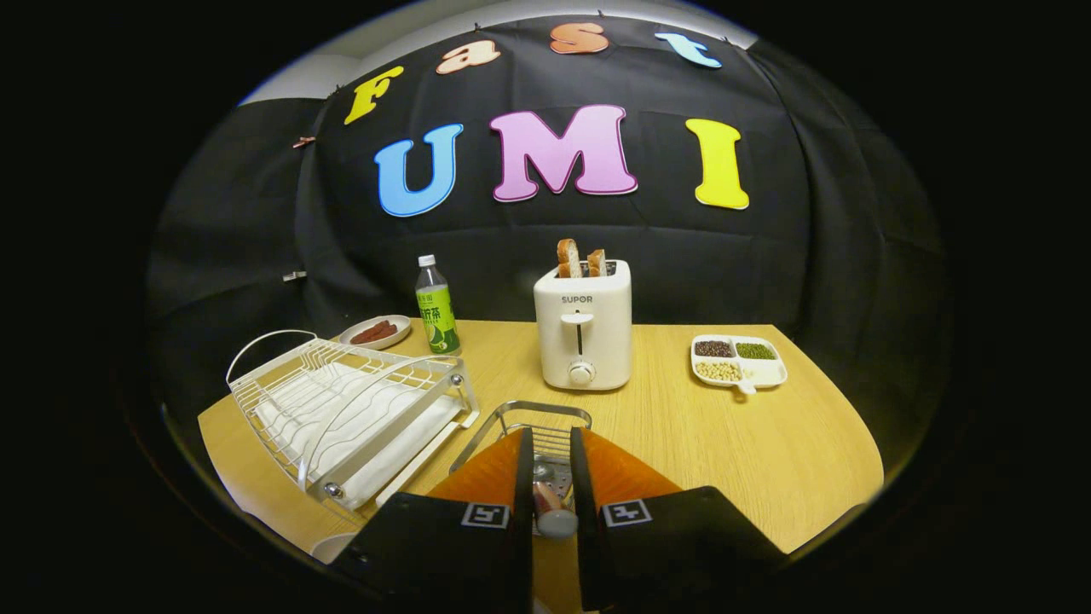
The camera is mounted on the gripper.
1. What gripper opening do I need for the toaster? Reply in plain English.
Measured across, the toaster comes to 11.4 centimetres.
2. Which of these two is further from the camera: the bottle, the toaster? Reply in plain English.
Of the two, the bottle and the toaster, the farther is the bottle.
